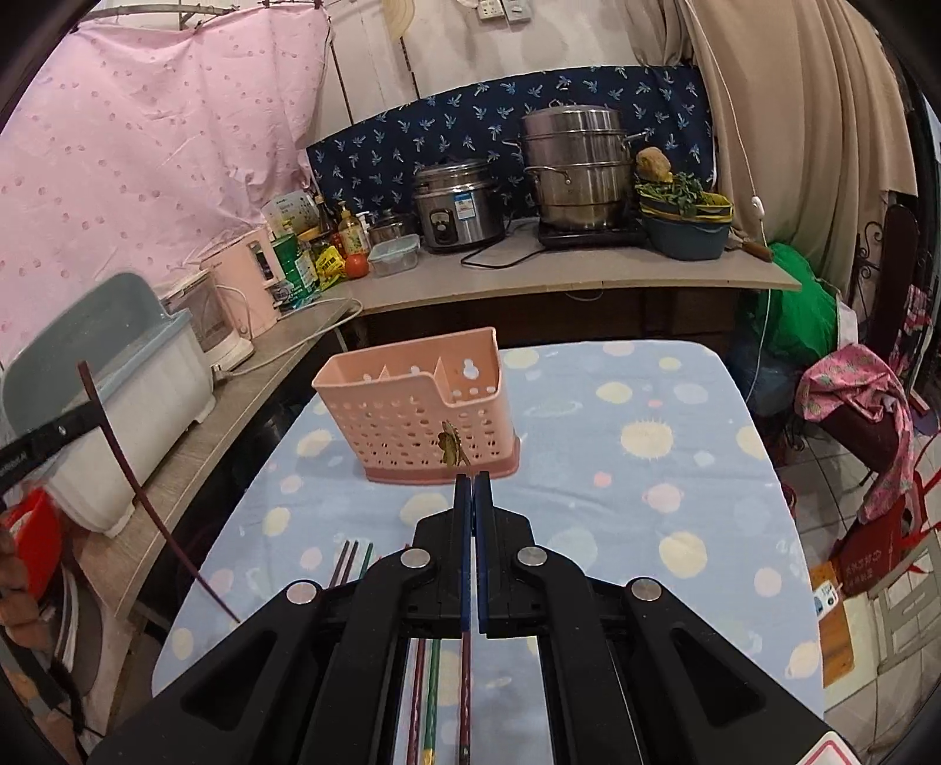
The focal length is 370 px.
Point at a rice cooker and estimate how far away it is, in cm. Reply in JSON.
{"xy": [456, 206], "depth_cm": 90.7}
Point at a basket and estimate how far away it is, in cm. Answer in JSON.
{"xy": [412, 406], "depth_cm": 33.9}
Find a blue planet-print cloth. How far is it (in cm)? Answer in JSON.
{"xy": [647, 489], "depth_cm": 32.6}
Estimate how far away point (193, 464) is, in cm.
42.8
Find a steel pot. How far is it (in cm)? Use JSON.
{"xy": [574, 171], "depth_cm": 71.7}
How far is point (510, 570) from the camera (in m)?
0.07
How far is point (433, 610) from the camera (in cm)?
6.2
